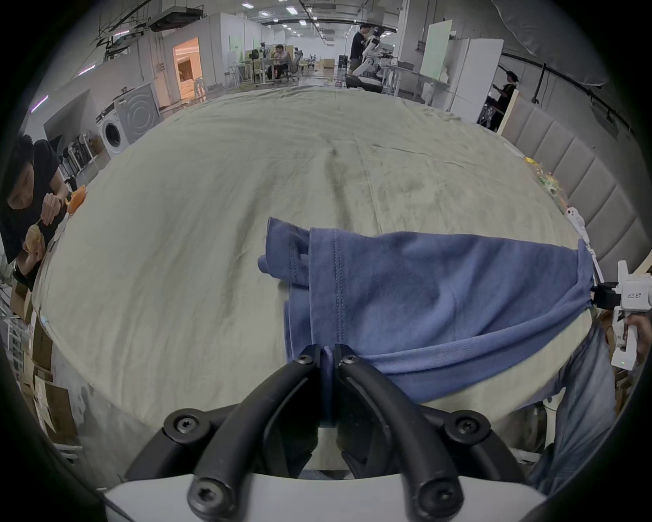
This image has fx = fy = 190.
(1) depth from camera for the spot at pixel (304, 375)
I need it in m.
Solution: Its depth is about 0.08 m.
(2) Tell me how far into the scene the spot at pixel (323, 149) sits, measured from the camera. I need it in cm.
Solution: Maybe 26 cm.
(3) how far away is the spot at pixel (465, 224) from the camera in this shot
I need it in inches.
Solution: I'd say 8 in.
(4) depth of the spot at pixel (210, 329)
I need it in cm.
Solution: The depth is 12 cm.
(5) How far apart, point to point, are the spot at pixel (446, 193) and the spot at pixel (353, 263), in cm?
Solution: Roughly 20 cm.
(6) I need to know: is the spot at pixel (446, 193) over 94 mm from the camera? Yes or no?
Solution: Yes
